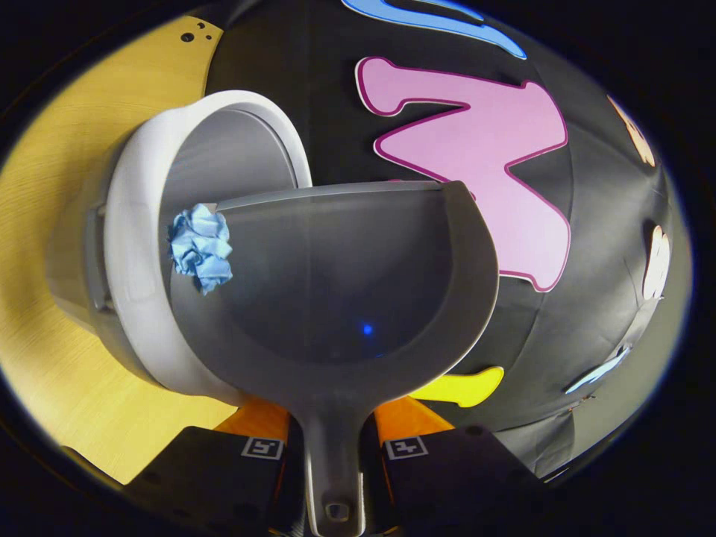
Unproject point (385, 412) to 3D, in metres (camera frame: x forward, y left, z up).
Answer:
(0.091, -0.015, -0.074)

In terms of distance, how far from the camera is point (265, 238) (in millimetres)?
154

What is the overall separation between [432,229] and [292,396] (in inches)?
5.73

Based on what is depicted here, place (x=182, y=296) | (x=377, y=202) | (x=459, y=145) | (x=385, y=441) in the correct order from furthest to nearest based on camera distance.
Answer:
(x=459, y=145) > (x=377, y=202) > (x=182, y=296) > (x=385, y=441)

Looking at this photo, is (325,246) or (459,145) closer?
(325,246)

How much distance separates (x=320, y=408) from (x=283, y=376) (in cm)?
3.5

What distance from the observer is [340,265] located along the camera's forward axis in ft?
0.502

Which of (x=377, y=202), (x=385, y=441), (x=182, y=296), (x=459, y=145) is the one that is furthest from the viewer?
(x=459, y=145)

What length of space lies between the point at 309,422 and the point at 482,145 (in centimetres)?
31.8

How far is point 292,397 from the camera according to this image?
101 millimetres

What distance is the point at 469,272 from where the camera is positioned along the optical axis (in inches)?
5.64

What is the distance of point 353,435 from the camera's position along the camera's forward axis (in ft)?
0.257

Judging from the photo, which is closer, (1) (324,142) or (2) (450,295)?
(2) (450,295)

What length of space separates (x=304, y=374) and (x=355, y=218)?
0.385 feet

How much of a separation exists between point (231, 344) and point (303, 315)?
0.052m

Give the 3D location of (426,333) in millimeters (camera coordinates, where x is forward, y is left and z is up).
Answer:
(144, -45, -47)

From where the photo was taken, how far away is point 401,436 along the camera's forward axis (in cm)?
7.1

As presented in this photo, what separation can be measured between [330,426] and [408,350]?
0.072m

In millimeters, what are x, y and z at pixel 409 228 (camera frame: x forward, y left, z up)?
(158, -36, 31)

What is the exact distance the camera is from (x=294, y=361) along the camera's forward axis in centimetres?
13.9

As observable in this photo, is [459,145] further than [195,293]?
Yes

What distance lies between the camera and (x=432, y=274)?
154 millimetres

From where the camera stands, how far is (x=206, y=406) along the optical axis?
29.7 centimetres
